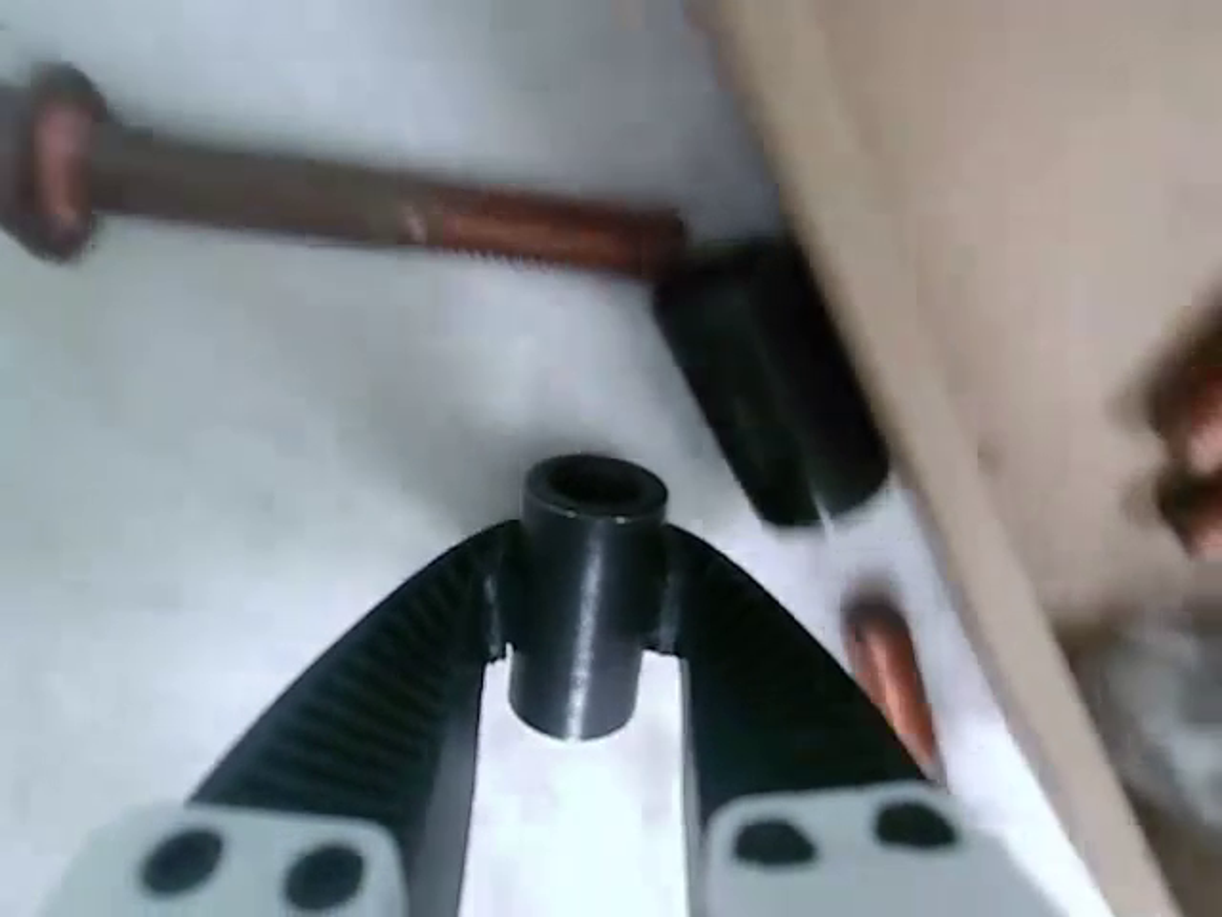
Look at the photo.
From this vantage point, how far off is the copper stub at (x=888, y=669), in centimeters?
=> 14.4 cm
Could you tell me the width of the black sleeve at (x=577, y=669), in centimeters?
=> 2.6 cm
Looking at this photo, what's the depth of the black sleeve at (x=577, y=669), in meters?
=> 0.121 m
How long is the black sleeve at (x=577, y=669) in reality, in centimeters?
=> 4.1 cm
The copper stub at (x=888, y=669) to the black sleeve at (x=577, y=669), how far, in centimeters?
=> 5.6 cm
